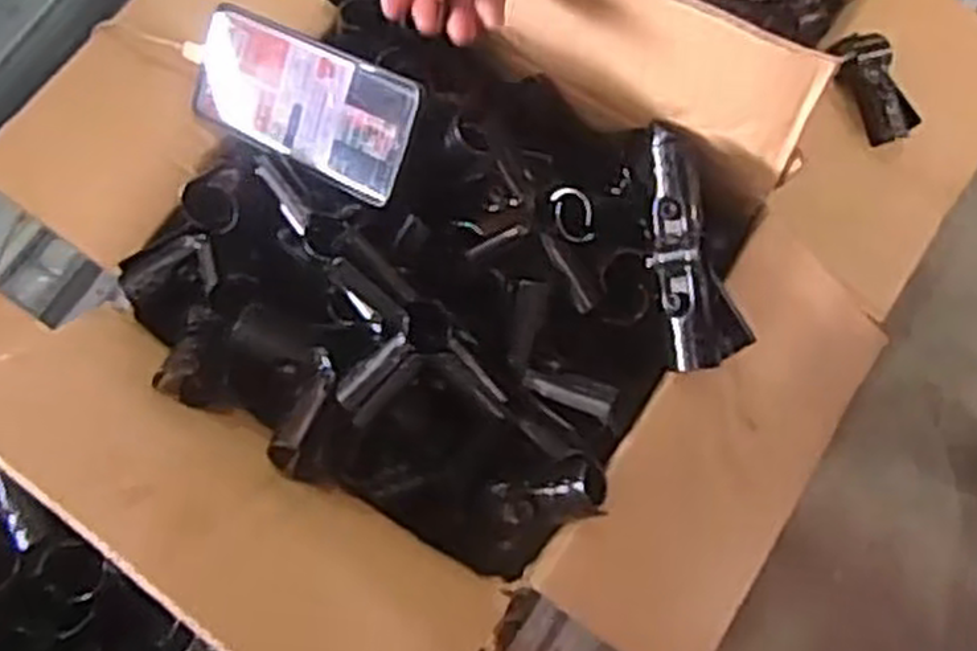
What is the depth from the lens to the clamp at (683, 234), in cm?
59.7
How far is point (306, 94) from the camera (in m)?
0.620
